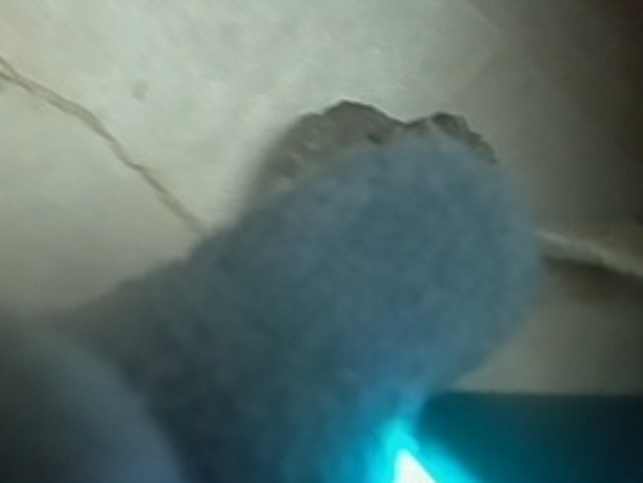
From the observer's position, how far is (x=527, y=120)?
0.163m

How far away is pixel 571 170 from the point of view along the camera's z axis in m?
0.165

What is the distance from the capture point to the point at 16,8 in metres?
0.137

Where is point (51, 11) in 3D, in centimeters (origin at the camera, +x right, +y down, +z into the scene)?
(-4.6, -4.1, 13.8)

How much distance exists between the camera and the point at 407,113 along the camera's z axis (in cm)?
15.8

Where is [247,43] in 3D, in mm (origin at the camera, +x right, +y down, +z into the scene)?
(-12, -36, 149)

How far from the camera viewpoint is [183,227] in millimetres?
149

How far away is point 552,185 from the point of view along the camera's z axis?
6.47 inches

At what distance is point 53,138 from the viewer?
14.1 centimetres

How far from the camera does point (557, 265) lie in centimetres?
16.4

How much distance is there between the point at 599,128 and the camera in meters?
0.165

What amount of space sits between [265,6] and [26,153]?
5.1 cm

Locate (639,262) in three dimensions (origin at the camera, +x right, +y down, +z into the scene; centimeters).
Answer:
(5.1, 0.3, 14.6)
